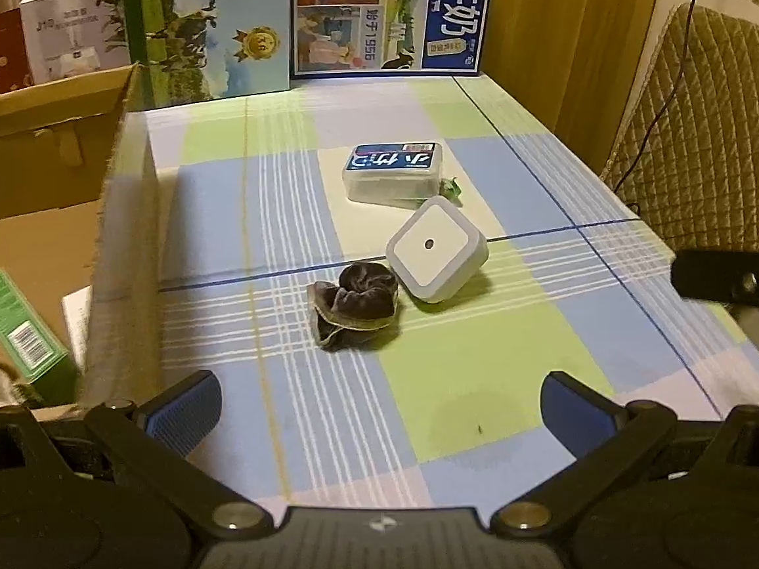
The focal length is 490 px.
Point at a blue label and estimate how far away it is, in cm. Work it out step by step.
Pixel: (395, 170)
Edge pixels: (350, 157), (433, 156)
Size in the image = √((433 - 350)² + (157 - 156)²) = 83 px
True size ≈ 7.7 cm
Distance = focal length · true size / size in the image = 490 · 7.7 / 83 = 45.5 cm
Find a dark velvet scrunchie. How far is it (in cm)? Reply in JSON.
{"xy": [356, 303], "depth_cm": 30.5}
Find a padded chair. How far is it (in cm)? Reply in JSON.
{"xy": [737, 123], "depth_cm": 65.9}
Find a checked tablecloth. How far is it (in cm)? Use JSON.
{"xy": [513, 365], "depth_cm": 32.1}
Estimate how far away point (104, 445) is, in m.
0.074
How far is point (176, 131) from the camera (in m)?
0.526
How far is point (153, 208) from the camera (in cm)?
38.0
